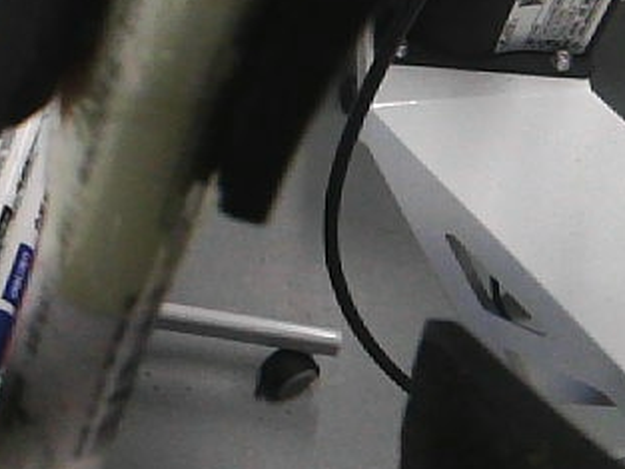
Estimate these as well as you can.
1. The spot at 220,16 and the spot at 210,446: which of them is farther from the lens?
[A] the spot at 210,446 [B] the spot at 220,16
[A]
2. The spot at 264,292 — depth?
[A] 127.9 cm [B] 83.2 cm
[A]
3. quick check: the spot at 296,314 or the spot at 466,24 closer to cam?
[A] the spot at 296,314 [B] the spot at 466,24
[B]
